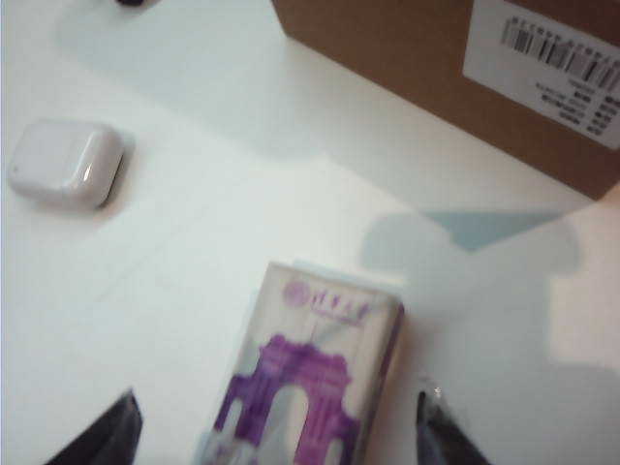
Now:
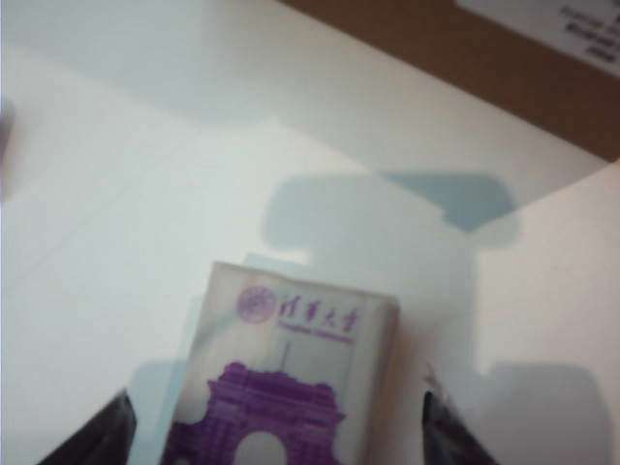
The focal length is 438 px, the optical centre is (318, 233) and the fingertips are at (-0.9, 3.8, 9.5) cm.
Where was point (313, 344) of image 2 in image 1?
[334, 326]
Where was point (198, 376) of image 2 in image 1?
[252, 342]
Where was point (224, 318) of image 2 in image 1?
[273, 302]
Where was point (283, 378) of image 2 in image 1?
[310, 348]
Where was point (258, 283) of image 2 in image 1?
[299, 279]
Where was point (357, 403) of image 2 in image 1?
[363, 372]
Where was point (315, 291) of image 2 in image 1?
[338, 287]
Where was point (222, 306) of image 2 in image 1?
[272, 294]
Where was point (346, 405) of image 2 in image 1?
[354, 372]
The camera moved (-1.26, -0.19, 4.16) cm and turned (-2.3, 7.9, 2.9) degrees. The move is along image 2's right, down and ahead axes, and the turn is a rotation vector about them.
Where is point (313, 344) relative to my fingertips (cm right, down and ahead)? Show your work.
In image 1: (334, 326)
Lens distortion: small
Without the rotation = (334, 326) rotated by (2.3, -7.9, -2.9) degrees = (278, 309)
Disparity in x = 278 − 313 = -35 px
Pixels from centre = 278 − 318 = -40 px
Depth = (focal length × move right − pixels from centre × move ahead) / disparity = (438 × (-1.26) − (-40) × 4.16) / (-35) = (-551.88 − (-166.4)) / (-35) = -385.48 / (-35) = 11.0 cm
Right of the camera = (x − centre x) × depth / focal length = (313 − 318) × 11.0 / 438 = -0.1 cm
Down from the camera = (y − centre y) × depth / focal length = (344 − 233) × 11.0 / 438 = 2.8 cm
From the fingertips = (right, down, depth) − fingertips = (-0.1, 2.8, 11.0) − (-0.9, 3.8, 9.5) = (0.8, -1.0, 1.5) cm
If I closed now, would that point be between the fingertips? no
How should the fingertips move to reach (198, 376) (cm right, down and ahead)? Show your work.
In image 1: (252, 342)
Lens distortion: small
Without the rotation = (252, 342) rotated by (2.3, -7.9, -2.9) degrees = (195, 331)
Disparity in y = 331 − 376 = -45 px
Pixels from centre = 331 − 233 = 98 px
Depth = (focal length × move down − pixels from centre × move ahead) / disparity = (438 × (-0.19) − 98 × 4.16) / (-45) = (-83.22 − 407.68) / (-45) = -490.9 / (-45) = 10.9 cm
Right of the camera = (x − centre x) × depth / focal length = (198 − 318) × 10.9 / 438 = -3.0 cm
Down from the camera = (y − centre y) × depth / focal length = (376 − 233) × 10.9 / 438 = 3.6 cm
From the fingertips = (right, down, depth) − fingertips = (-3.0, 3.6, 10.9) − (-0.9, 3.8, 9.5) = (-2.1, -0.2, 1.4) cm
If I closed now, would that point be between the fingertips? maybe
